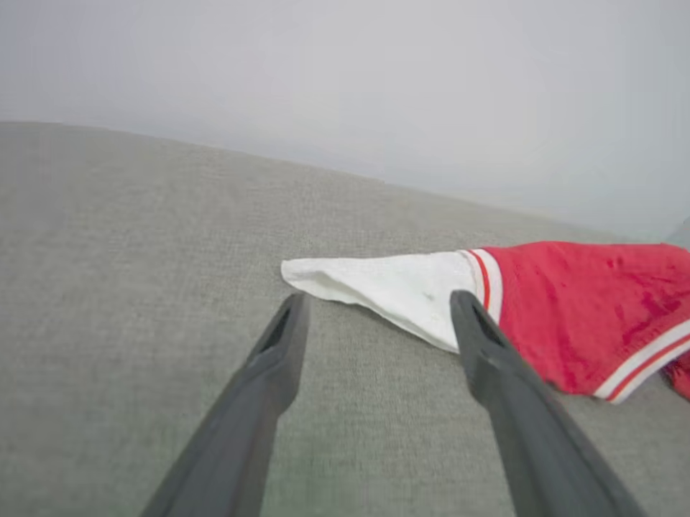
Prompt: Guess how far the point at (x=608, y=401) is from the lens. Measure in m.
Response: It's 0.206 metres away.

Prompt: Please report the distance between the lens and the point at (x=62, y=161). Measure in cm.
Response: About 29.9 centimetres from the camera.

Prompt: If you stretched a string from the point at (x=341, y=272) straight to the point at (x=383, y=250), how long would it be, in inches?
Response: Approximately 2.5 inches.

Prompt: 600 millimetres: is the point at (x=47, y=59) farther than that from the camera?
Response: no

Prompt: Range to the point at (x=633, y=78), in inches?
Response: The depth is 14.8 inches.

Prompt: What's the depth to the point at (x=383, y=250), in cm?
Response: The camera is 27.4 centimetres from the point at (x=383, y=250).

